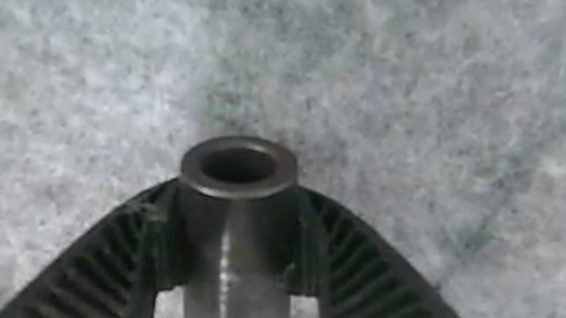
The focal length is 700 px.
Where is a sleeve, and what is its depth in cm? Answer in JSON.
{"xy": [235, 271], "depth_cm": 11.1}
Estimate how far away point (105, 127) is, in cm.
13.0
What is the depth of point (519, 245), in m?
0.137
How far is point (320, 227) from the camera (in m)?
0.114
